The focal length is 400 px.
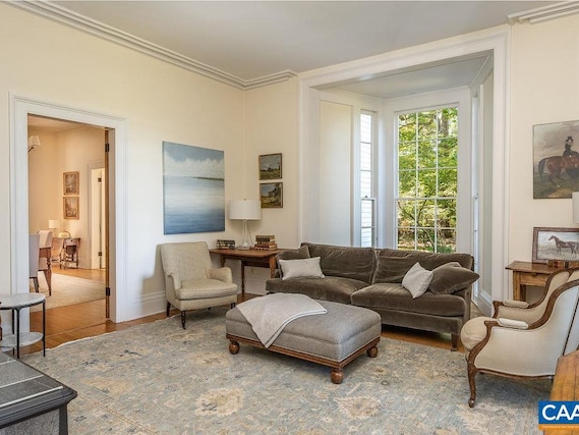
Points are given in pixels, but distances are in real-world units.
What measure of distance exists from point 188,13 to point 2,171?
7.59 ft

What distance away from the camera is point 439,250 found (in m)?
6.69

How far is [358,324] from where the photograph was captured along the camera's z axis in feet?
10.3

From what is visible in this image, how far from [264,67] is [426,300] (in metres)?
3.73

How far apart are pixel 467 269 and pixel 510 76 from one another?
211 centimetres

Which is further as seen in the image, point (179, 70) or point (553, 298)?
point (179, 70)

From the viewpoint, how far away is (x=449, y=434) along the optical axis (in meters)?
2.25

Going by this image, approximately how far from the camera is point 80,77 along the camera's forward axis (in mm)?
4155

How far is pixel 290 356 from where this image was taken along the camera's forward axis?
3206 mm

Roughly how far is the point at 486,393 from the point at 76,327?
13.2ft

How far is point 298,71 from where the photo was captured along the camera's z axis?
5687mm

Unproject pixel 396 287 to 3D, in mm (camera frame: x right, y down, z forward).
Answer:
(1136, 747, 4223)

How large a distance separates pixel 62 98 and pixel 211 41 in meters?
1.75

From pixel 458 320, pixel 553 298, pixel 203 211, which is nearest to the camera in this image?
pixel 553 298

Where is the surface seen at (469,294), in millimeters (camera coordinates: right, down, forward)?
(1740, 748, 3850)

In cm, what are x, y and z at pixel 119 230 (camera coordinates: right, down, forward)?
(-196, 15, 453)

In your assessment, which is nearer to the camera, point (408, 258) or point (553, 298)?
point (553, 298)

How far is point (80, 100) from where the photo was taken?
4147mm

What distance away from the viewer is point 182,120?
5281mm

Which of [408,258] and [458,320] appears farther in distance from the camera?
[408,258]

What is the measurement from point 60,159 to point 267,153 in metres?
5.69

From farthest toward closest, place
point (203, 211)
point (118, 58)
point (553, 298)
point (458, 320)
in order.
1. point (203, 211)
2. point (118, 58)
3. point (458, 320)
4. point (553, 298)

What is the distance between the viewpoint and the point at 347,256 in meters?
4.94
